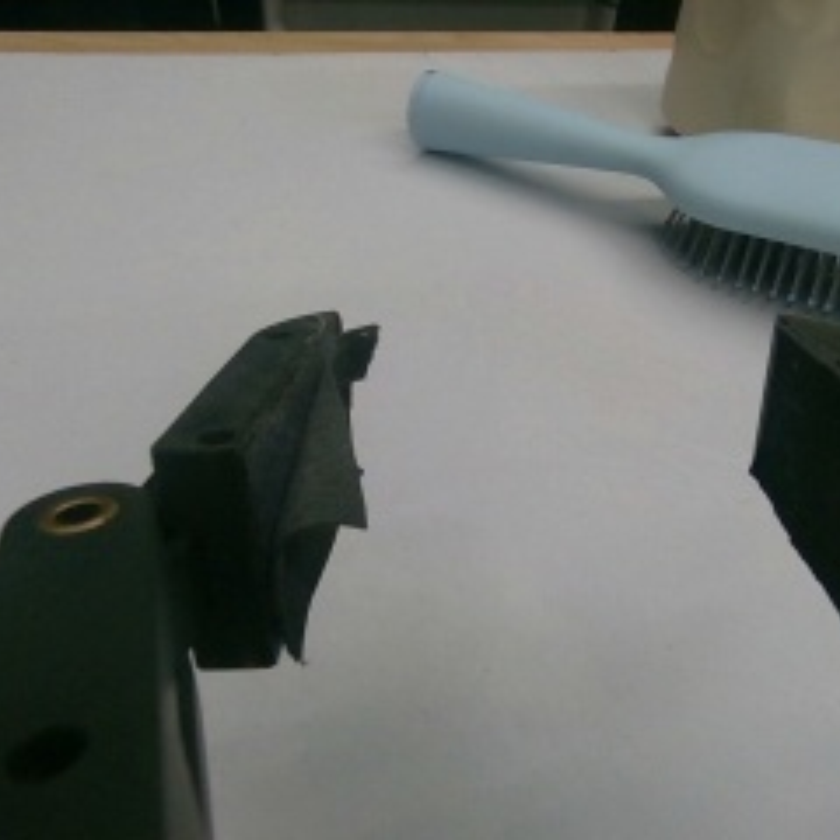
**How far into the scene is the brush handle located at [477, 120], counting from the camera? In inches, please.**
about 11.7 in

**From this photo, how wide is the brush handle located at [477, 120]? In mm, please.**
about 22 mm

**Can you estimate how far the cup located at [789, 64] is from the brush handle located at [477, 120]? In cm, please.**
about 12.4 cm

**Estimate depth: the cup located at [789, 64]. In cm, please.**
about 29.5 cm

